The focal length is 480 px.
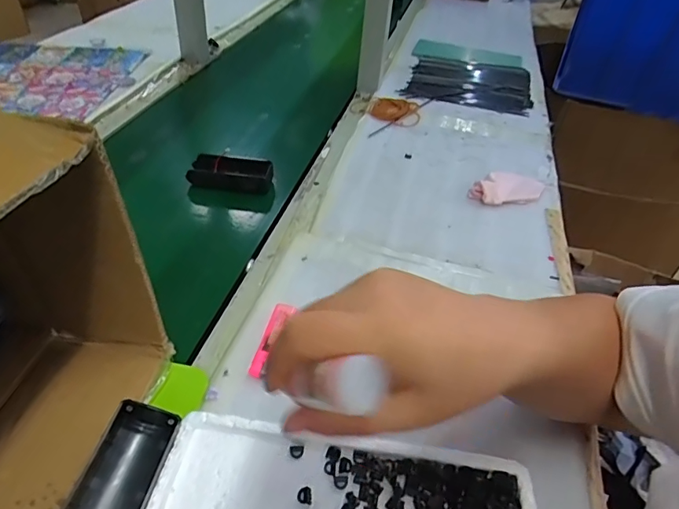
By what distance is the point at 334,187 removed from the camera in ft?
2.040

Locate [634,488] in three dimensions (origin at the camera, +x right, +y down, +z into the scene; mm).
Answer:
(424, 336, 686)

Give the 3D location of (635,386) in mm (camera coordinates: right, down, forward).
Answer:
(189, 84, 304)

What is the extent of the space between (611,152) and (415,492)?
101.1 cm

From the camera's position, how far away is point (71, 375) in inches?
15.13

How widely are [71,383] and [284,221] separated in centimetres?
27.3

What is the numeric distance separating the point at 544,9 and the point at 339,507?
210.3 cm

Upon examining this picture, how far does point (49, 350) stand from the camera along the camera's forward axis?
1.317 feet

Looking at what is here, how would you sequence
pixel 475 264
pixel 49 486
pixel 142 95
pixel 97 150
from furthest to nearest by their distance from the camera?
pixel 142 95 > pixel 475 264 > pixel 49 486 > pixel 97 150

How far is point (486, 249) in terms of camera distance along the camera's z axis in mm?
545

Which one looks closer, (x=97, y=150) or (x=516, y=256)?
(x=97, y=150)

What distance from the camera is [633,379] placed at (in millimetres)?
306

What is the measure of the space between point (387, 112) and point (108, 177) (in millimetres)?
574

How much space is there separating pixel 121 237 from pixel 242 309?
158 mm

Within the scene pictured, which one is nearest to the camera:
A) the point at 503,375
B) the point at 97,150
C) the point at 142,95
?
the point at 503,375

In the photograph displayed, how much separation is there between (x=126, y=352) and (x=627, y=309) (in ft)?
1.257

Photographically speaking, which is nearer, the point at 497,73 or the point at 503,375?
the point at 503,375

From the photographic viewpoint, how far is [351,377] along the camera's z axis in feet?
0.637

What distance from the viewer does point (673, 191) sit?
46.65 inches

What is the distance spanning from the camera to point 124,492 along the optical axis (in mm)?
318

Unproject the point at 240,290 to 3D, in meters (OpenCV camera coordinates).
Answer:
(-0.099, 0.036, 0.481)

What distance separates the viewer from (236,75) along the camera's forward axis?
1570 millimetres

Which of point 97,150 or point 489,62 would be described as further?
point 489,62
